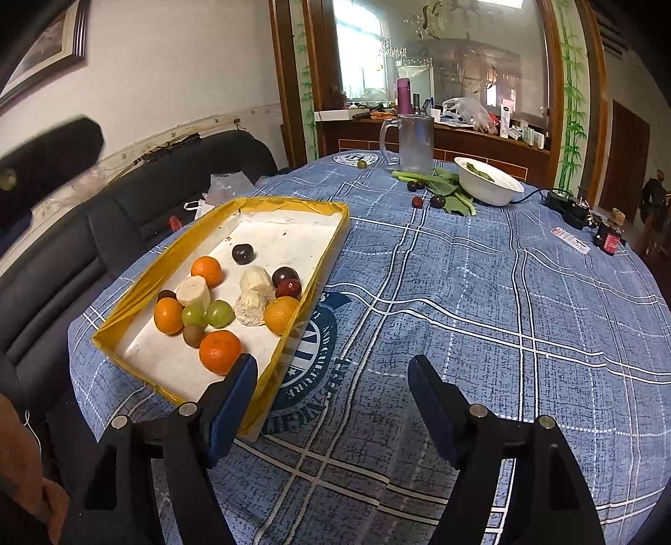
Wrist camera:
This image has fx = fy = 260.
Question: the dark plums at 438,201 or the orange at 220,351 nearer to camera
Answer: orange

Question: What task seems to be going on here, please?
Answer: The gripper seems to be used for picking up or sorting fruit and other food items on the table.

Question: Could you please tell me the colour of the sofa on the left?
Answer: Black

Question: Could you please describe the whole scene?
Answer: A table covered with a patterned blue cloth holds a shallow box of assorted fruit, with a pitcher, a bowl and some leafy greens towards the back. A dark sofa is on the left, and a large wood-framed mirror stands above a cluttered counter in the background. Black gripper fingers reach in from the bottom of the view.

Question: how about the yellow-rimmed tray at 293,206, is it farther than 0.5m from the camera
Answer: nope

